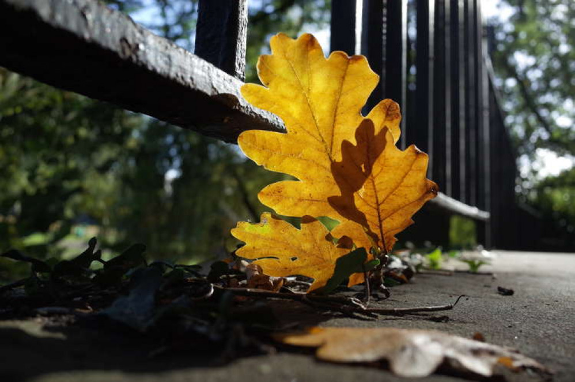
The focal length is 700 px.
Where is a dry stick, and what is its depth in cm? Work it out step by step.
Position in the image: (339, 299)
Opposite edges: (214, 285), (453, 308)
Size in the image = sqrt((453 - 214)^2 + (308 - 285)^2) = 240 px
Actual size ≈ 9.8 cm
Depth = focal length * actual size / size in the image = 700 * 9.8 / 240 = 28.6 cm
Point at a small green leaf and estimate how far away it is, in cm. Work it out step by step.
Position in the image: (348, 268)
Opposite edges: (316, 291), (367, 254)
Size in the image = sqrt((367 - 316)^2 + (291 - 254)^2) = 63 px
Actual size ≈ 2.5 cm
Depth = focal length * actual size / size in the image = 700 * 2.5 / 63 = 27.8 cm
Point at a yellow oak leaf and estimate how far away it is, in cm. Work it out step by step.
Position in the image: (409, 350)
Opposite edges: (273, 336), (548, 371)
Size in the image = sqrt((548 - 273)^2 + (371 - 336)^2) = 277 px
Actual size ≈ 8.6 cm
Depth = focal length * actual size / size in the image = 700 * 8.6 / 277 = 21.7 cm
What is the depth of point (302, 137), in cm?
30.4
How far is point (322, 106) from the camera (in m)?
0.30
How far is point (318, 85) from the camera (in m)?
0.30
